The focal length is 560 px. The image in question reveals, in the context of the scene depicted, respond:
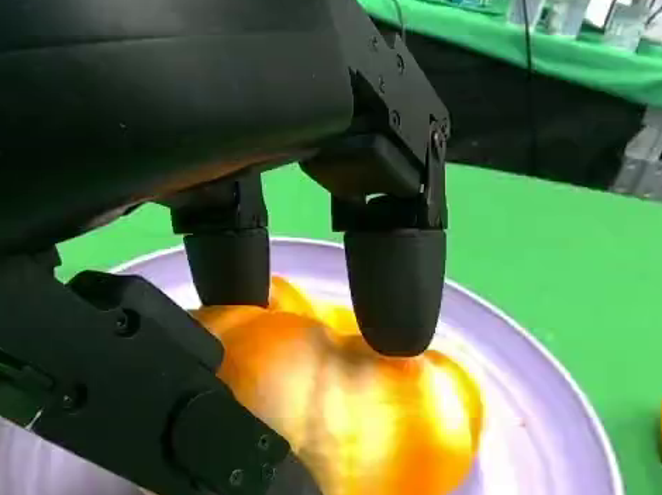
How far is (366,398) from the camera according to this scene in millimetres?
131

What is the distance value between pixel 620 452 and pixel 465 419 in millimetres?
101

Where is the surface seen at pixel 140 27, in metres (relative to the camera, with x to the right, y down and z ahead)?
(-0.021, -0.024, 0.064)

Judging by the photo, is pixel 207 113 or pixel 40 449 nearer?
pixel 207 113

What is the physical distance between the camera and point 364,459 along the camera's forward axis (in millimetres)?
125

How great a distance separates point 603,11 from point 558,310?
741mm

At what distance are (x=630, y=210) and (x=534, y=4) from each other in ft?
1.442

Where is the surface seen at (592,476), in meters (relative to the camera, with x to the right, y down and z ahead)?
(0.085, 0.075, 0.171)

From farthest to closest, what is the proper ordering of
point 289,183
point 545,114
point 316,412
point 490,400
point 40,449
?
1. point 545,114
2. point 289,183
3. point 490,400
4. point 40,449
5. point 316,412

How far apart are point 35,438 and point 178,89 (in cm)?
13.9

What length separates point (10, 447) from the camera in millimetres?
152

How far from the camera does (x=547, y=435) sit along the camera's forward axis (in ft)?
0.635

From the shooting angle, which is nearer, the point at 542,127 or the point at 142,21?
the point at 142,21

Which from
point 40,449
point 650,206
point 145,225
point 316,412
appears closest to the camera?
point 316,412

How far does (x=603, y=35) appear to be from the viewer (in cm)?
80.4

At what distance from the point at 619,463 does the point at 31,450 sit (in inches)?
7.84

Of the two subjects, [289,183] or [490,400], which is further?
[289,183]

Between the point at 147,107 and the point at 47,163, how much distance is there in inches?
0.48

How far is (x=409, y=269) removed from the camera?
5.02 inches

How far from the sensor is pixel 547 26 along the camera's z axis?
0.789 metres

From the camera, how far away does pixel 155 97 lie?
0.212 ft

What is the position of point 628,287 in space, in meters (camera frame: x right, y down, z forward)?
(0.183, 0.025, 0.329)

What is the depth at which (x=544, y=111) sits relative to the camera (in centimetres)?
80.2
